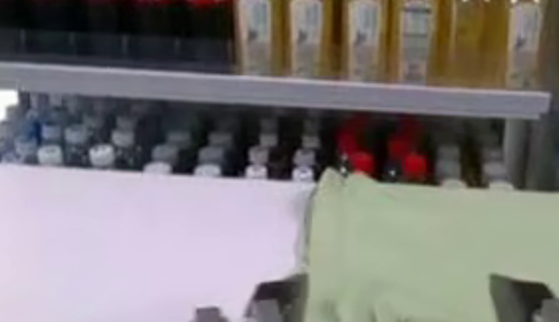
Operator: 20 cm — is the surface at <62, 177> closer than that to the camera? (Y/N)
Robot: N.
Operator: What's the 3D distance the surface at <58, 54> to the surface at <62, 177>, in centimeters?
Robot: 55.1 cm.
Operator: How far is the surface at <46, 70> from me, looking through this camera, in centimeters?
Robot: 92.3 cm.
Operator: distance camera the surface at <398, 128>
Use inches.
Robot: 40.8 in.
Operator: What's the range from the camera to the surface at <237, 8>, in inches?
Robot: 34.8 in.
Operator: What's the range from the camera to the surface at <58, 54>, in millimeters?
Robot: 943 mm.
